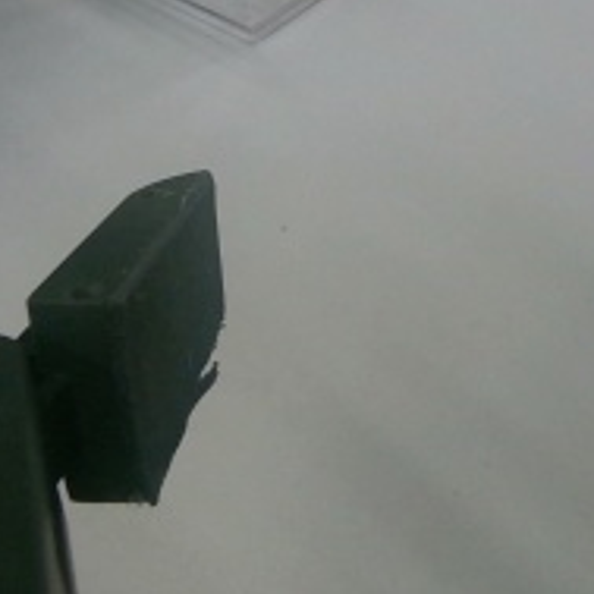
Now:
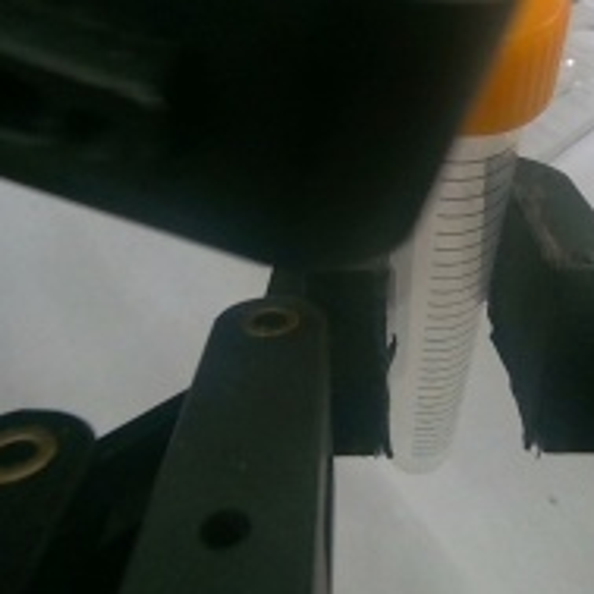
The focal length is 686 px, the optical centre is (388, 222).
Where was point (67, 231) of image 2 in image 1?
out of view
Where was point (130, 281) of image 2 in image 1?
out of view
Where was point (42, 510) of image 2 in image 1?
on the gripper
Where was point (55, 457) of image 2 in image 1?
on the gripper
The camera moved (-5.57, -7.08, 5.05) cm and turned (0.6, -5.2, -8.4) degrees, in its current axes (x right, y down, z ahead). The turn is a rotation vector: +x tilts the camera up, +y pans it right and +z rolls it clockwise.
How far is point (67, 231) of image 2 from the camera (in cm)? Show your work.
Same point in image 1: out of view, so can't triangulate
Estimated depth ≈ 23.6 cm
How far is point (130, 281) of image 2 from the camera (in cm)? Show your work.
Same point in image 1: out of view, so can't triangulate
Estimated depth ≈ 22.2 cm
